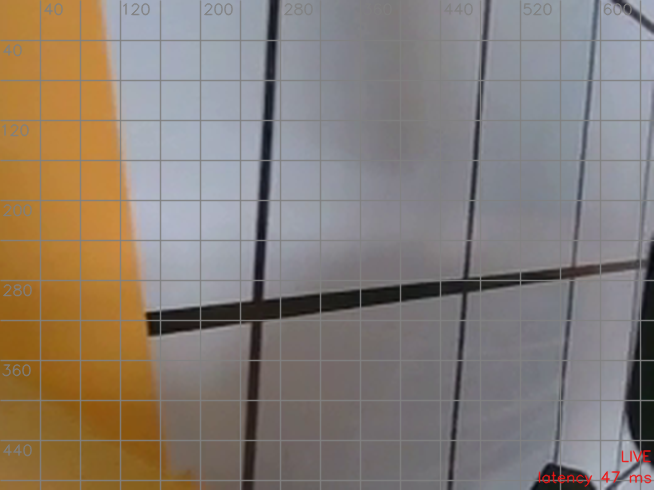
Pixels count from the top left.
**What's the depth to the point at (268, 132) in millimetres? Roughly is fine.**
180

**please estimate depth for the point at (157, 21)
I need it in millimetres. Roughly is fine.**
152

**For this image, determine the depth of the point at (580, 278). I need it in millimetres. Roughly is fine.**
364

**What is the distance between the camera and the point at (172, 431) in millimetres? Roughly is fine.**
162

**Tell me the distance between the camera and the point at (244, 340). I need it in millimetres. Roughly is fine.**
178

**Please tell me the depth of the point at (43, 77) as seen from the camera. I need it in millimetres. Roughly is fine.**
132

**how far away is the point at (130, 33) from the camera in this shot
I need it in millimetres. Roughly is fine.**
146

